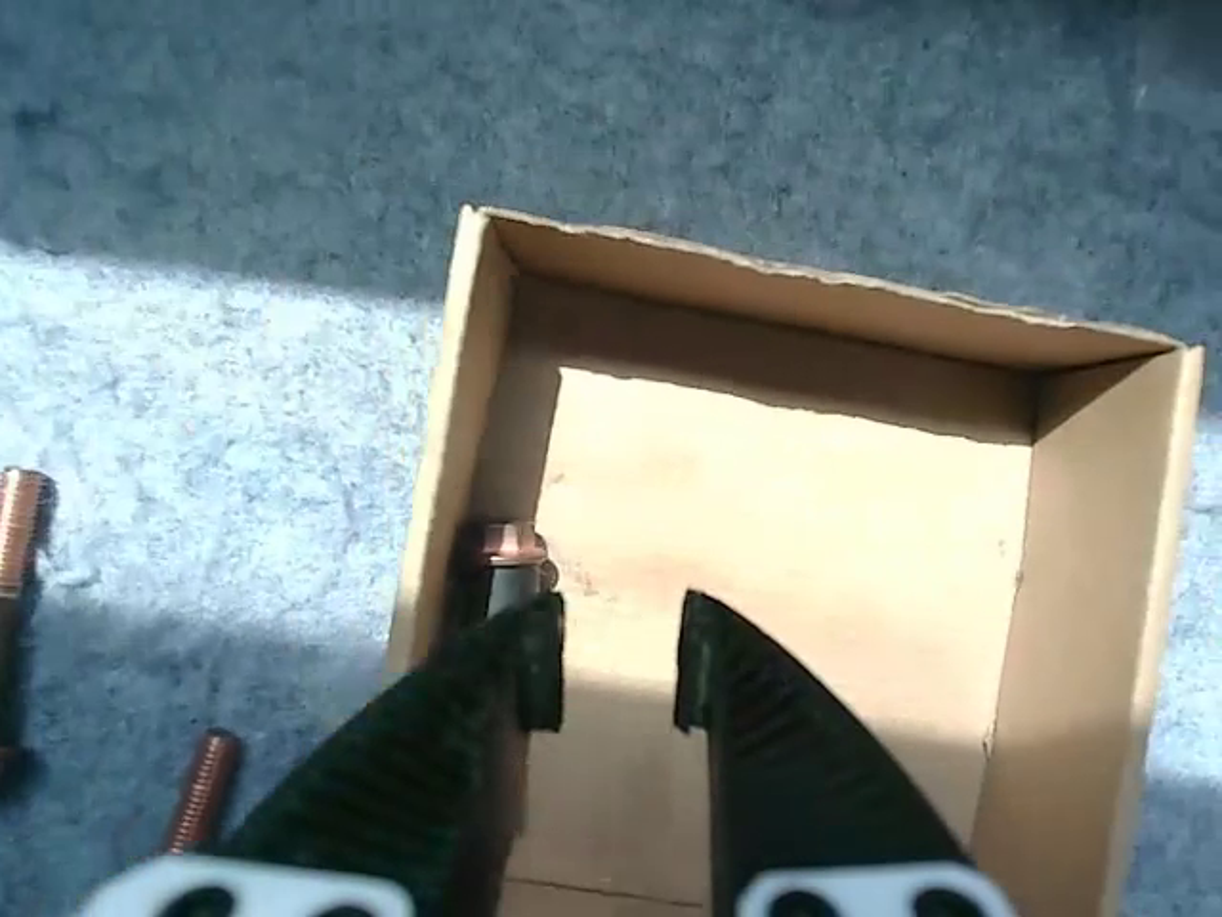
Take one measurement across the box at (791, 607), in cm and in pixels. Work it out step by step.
True span ~ 15.0 cm
Endpoints: (407, 546), (1155, 666)
Apparent span = sqrt((1155 - 407)**2 + (666 - 546)**2) = 758 px
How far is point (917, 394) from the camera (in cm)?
21.8
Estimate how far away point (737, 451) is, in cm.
21.5
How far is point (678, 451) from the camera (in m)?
0.21
